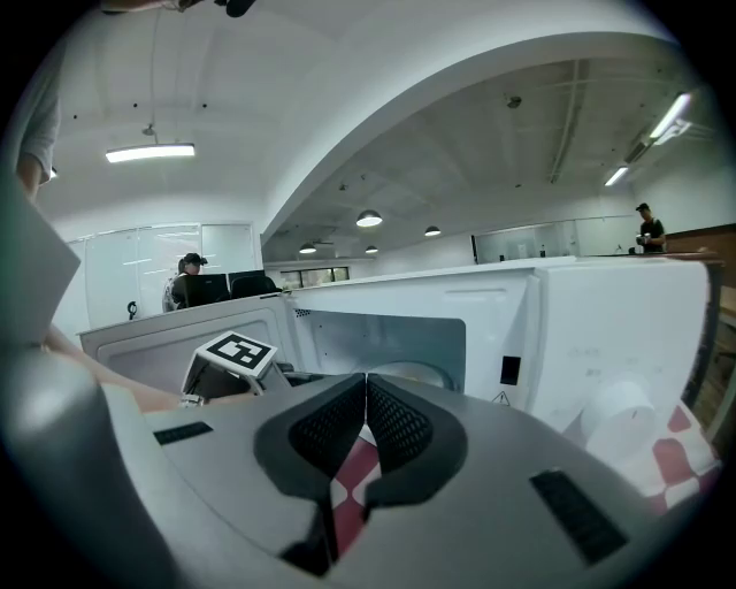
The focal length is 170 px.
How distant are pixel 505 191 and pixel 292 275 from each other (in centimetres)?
780.0

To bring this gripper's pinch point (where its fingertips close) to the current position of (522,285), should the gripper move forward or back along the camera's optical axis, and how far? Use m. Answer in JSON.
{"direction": "back", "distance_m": 0.022}

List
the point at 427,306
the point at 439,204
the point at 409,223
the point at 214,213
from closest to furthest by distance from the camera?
the point at 427,306, the point at 214,213, the point at 439,204, the point at 409,223

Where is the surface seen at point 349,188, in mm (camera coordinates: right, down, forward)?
(-488, -2491, 3749)

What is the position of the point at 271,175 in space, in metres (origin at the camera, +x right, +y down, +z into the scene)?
(-1.684, -2.029, 2.433)

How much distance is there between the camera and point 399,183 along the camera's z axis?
3.89m

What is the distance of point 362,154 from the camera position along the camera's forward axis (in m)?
2.76

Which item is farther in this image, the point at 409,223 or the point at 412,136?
the point at 409,223

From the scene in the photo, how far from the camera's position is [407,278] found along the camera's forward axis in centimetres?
13.6

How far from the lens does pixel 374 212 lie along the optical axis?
3170 mm

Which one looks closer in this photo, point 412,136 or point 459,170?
point 412,136

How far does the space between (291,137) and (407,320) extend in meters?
2.88

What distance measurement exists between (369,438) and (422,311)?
22.5cm

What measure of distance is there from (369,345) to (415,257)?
6680 mm

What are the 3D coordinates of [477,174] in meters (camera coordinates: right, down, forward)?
(2.692, -2.953, 3.416)

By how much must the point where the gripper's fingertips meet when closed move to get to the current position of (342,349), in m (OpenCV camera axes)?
(-0.059, 0.083, 0.300)

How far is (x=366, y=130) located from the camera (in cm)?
103.2

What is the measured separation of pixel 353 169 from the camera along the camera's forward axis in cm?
311.8

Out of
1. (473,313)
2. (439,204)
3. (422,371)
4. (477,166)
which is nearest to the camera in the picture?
(473,313)

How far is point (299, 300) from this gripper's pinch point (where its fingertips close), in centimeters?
20.6

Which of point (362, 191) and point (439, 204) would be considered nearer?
point (362, 191)

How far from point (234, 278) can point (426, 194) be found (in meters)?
5.10

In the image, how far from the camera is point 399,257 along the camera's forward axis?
7153 millimetres

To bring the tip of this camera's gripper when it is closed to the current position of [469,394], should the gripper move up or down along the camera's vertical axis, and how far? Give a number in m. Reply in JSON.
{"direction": "down", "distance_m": 0.027}

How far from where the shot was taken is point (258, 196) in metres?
2.77

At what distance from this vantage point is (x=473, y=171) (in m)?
3.35

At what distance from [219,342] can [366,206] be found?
5342 millimetres
